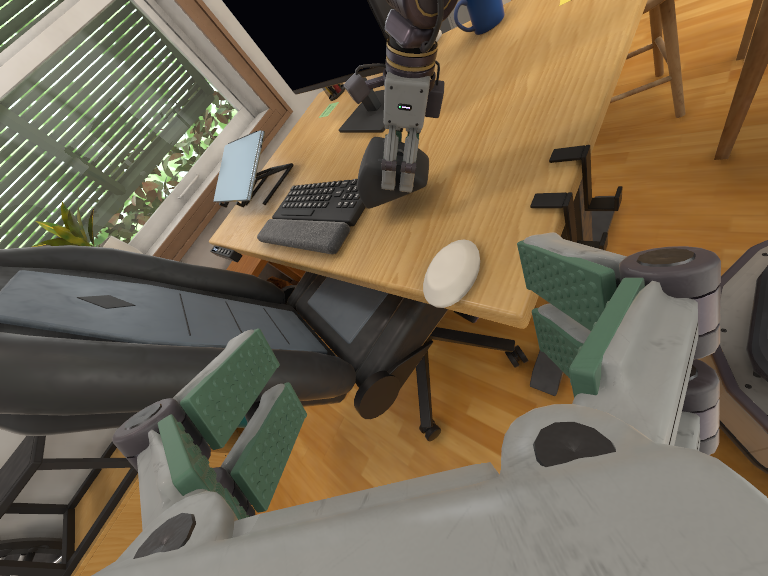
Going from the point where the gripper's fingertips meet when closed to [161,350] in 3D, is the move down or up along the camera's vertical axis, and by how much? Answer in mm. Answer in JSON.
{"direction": "down", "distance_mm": 65}

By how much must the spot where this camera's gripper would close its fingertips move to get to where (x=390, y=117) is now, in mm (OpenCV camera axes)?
(2, -254, 265)

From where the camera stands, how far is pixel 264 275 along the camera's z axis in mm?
1703

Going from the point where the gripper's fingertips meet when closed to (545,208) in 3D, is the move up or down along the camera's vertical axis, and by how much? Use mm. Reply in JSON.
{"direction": "up", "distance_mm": 130}

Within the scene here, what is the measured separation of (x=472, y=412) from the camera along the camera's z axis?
1006 millimetres

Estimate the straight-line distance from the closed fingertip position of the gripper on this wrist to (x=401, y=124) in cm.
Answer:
36.8

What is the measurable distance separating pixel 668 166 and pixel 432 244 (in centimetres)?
119.5

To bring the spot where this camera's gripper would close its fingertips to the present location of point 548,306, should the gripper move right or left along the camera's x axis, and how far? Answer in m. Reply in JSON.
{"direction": "right", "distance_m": 0.059}

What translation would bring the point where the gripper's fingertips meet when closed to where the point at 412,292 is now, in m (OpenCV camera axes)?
(0.037, -0.015, 0.321)

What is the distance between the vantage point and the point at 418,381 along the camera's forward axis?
103.6cm

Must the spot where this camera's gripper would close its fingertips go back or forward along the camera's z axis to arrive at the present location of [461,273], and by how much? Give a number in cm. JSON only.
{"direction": "forward", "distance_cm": 25.7}

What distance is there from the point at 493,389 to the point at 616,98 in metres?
1.234

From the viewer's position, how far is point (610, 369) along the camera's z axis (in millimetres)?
44

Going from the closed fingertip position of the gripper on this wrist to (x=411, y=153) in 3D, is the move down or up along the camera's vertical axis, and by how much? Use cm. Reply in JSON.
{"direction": "up", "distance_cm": 22.0}

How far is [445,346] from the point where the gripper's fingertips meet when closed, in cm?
110.7

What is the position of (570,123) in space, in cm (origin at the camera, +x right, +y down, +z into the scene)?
(28.5, -25.1, 44.0)

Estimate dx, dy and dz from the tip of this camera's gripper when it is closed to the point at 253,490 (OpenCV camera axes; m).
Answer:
(-0.051, 0.046, -0.030)

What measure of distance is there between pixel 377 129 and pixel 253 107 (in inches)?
48.67

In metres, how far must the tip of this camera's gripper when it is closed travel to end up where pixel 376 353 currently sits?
0.563

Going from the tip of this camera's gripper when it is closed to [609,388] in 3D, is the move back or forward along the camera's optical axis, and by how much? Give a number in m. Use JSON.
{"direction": "back", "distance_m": 0.083}
